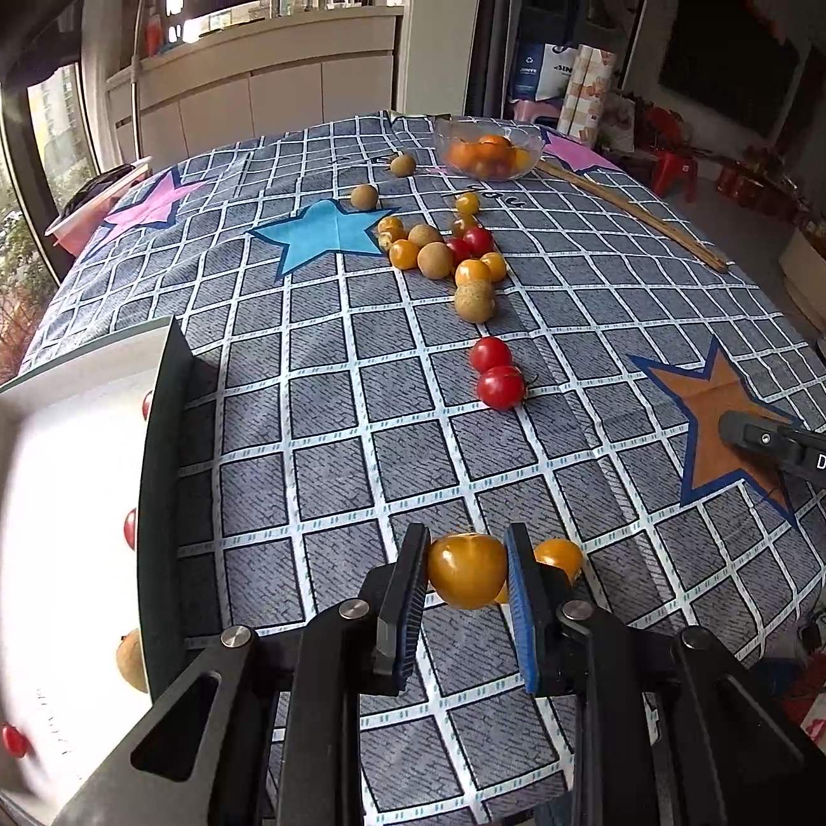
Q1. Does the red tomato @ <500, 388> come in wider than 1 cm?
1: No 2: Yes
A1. 2

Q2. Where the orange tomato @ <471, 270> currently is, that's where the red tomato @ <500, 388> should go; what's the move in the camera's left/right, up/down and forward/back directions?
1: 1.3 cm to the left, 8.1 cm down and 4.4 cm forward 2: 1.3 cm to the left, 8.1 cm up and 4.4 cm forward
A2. 2

